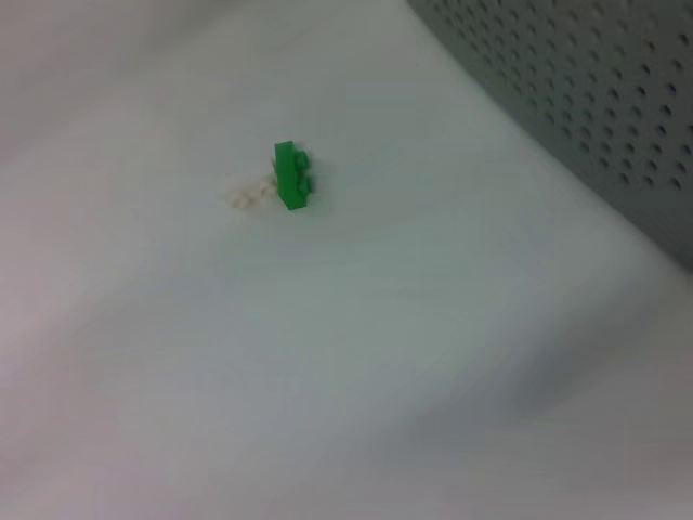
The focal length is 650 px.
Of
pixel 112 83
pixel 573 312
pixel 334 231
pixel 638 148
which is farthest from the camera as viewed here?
pixel 112 83

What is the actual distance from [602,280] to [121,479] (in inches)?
8.96

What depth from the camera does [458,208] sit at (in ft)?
1.01

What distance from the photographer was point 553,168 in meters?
0.30

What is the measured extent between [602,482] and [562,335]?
2.27 inches

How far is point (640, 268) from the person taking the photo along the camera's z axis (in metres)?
0.27

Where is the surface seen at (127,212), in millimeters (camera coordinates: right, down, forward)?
(-124, -28, 363)

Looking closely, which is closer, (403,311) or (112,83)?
(403,311)

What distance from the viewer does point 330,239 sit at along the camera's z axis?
12.56 inches

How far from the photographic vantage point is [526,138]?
0.31 m

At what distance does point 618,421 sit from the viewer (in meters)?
0.25

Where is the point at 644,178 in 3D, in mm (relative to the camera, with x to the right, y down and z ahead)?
(103, -30, 233)

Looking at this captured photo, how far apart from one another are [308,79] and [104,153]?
0.420 feet

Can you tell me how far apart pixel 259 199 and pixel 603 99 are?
18.0 cm

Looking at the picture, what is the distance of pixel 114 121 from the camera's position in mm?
395

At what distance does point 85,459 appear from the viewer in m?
0.31

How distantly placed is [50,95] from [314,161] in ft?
0.65

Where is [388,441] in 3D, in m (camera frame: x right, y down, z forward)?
(0.014, 0.073, 0.270)

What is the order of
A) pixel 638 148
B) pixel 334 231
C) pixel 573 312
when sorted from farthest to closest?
pixel 334 231
pixel 573 312
pixel 638 148

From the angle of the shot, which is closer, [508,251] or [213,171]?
[508,251]

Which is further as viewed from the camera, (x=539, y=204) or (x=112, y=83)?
(x=112, y=83)

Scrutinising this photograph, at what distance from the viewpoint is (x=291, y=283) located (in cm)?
31.5

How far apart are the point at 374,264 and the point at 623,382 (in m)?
0.12
